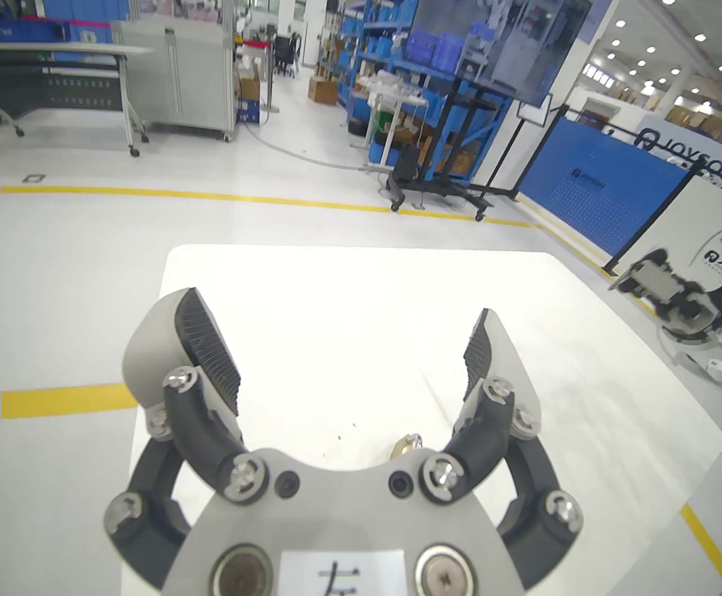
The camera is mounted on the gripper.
(1) Does the point at (308, 9) or the point at (383, 123) sit farther from the camera?
1) the point at (383, 123)
2) the point at (308, 9)
Solution: 2
(2) Going by depth from the camera, is the point at (556, 340) the nearer one relative to the point at (494, 191)?
1) Yes
2) No
Solution: 1
(3) Camera-to-point at (144, 137) range?
1) 2.22 m
2) 1.02 m
Solution: 1
(4) Determine the distance from the point at (494, 191) to the point at (541, 75).
1) 0.74 m
2) 2.82 m
3) 0.38 m
4) 1.45 m
Solution: 4
